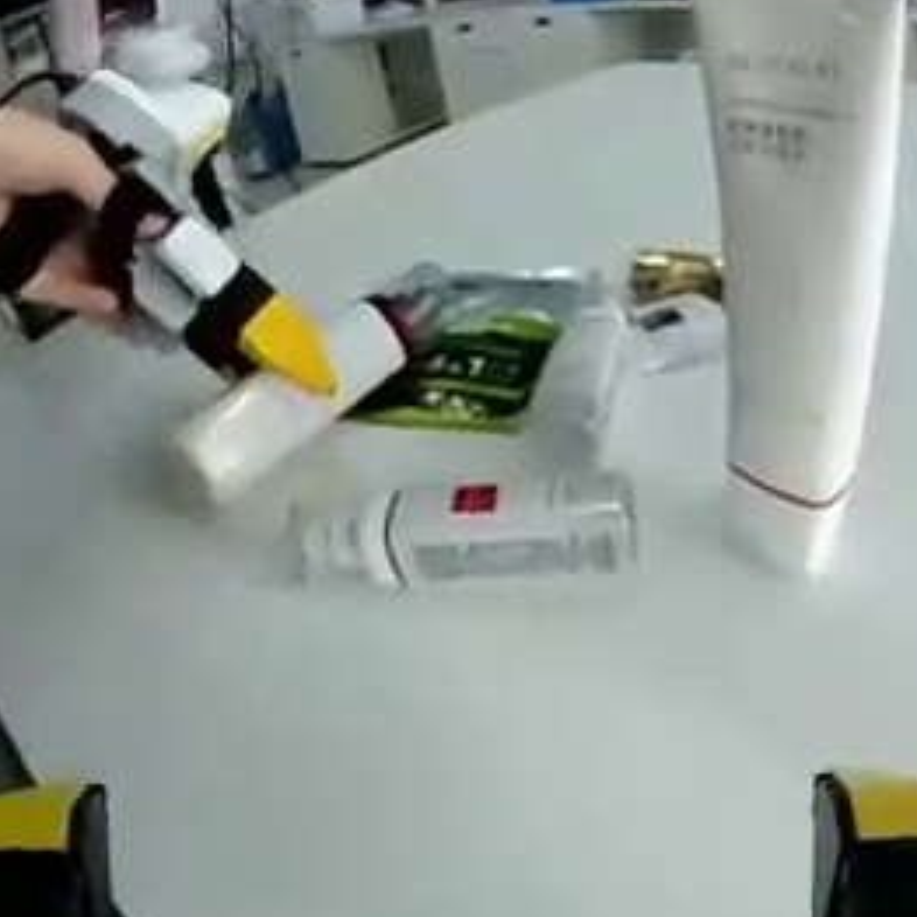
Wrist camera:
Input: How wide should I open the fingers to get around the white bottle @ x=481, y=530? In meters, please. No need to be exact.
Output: ~0.03 m
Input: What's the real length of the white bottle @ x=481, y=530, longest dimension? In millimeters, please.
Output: ~119 mm
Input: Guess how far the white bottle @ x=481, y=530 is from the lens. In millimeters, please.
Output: ~244 mm
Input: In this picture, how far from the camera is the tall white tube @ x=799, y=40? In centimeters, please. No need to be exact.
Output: ~14 cm
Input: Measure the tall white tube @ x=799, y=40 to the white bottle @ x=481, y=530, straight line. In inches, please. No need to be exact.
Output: ~7 in
